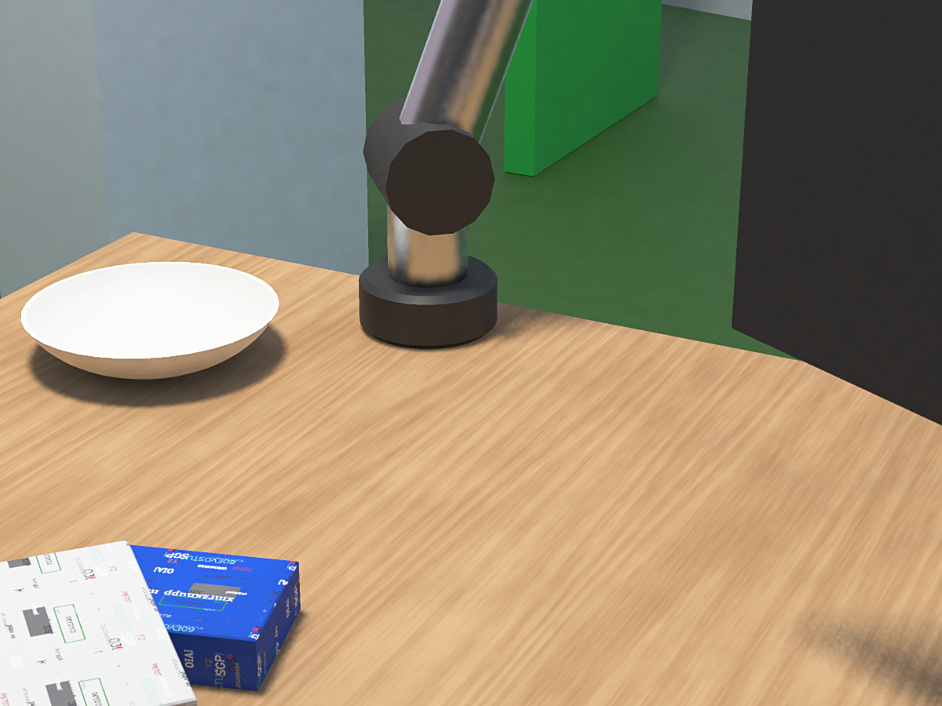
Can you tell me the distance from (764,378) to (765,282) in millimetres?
329

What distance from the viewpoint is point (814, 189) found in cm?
74.9

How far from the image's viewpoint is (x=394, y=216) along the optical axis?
1.14 m

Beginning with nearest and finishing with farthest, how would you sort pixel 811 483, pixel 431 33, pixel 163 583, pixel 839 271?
pixel 839 271 < pixel 163 583 < pixel 811 483 < pixel 431 33

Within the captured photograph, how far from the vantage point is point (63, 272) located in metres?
1.26

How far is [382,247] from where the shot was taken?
3222 millimetres

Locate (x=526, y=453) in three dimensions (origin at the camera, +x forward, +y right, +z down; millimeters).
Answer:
(1016, 30, 55)

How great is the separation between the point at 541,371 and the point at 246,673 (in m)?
0.36

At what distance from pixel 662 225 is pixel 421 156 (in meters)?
2.26

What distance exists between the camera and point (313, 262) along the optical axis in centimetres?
251.4

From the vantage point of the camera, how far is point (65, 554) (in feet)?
2.50

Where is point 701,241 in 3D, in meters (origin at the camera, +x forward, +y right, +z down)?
(3.256, 0.402, -0.195)

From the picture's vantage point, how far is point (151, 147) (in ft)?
7.00

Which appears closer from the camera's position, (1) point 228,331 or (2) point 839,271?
(2) point 839,271

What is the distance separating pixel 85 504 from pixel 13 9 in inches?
47.64

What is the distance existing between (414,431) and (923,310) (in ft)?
1.28

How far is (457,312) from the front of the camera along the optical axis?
3.727 feet

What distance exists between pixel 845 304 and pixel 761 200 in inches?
2.33

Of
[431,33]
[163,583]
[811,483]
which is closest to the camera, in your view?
[163,583]

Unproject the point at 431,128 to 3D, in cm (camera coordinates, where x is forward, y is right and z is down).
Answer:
(109.9, -2.3, -13.2)

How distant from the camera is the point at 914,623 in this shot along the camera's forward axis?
0.86 m

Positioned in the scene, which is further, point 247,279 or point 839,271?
point 247,279

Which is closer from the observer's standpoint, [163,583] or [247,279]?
[163,583]
